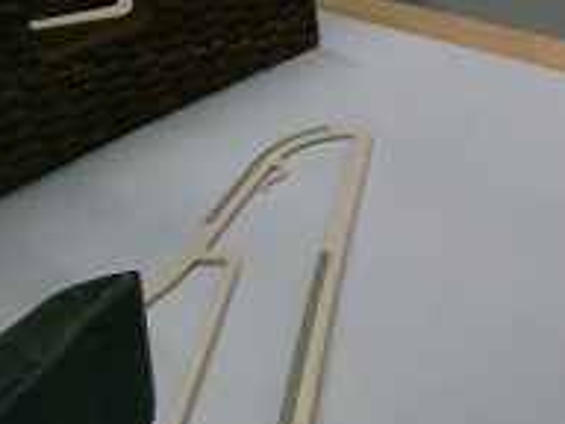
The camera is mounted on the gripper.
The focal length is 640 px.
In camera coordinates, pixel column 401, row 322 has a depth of 0.291 meters.
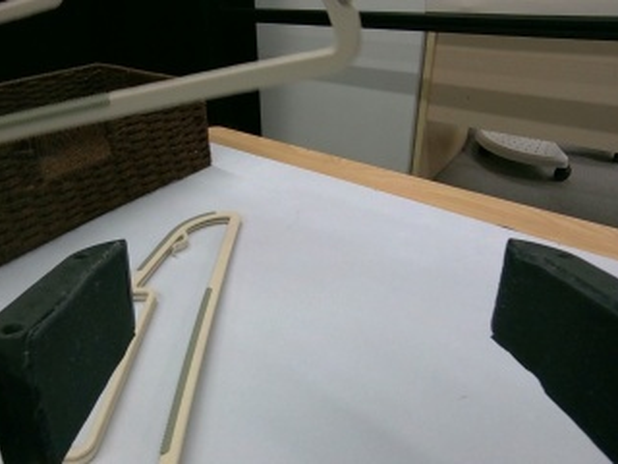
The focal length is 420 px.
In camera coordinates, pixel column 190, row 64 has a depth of 1.335 meters.
